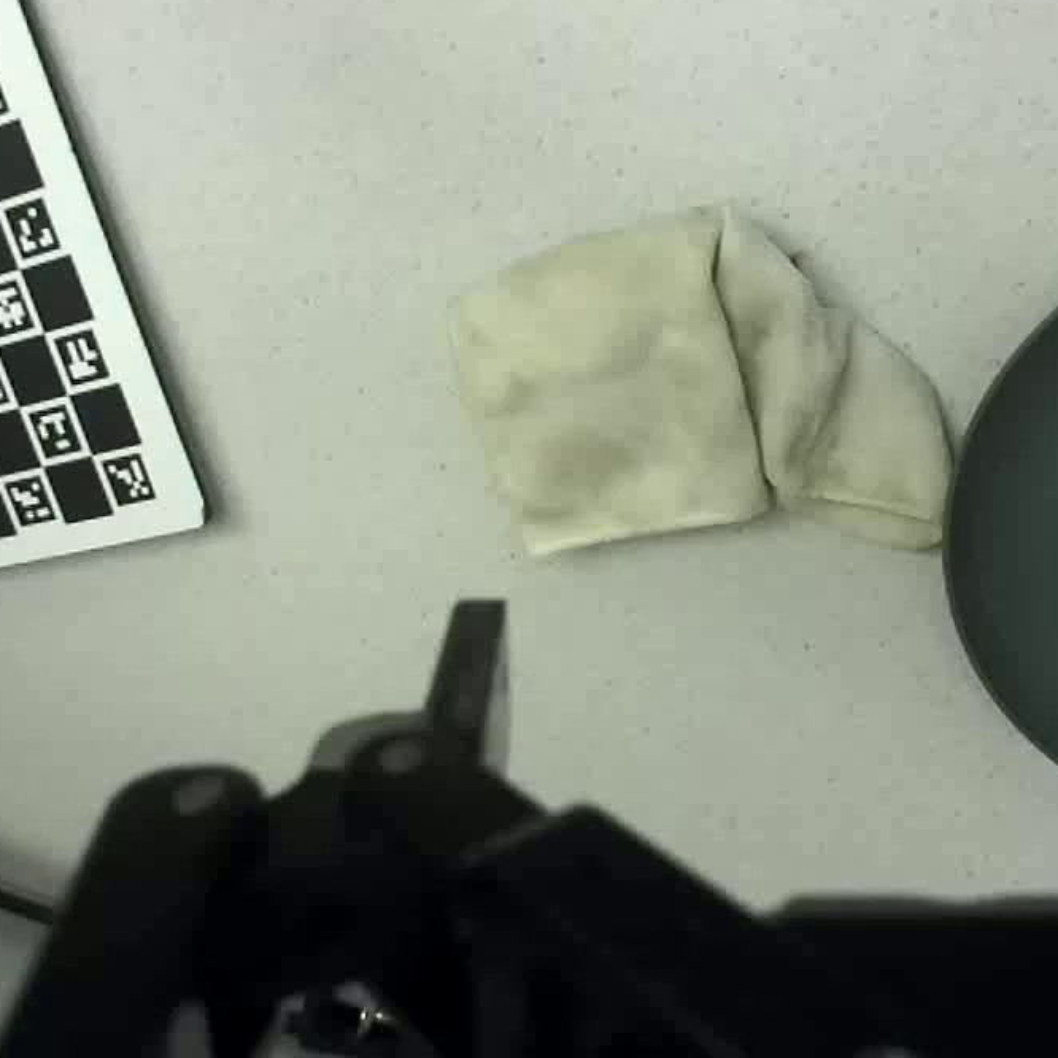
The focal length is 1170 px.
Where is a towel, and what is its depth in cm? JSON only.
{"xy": [674, 388], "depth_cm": 45.4}
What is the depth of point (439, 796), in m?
0.109
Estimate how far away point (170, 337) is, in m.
0.546
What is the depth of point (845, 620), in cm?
51.0
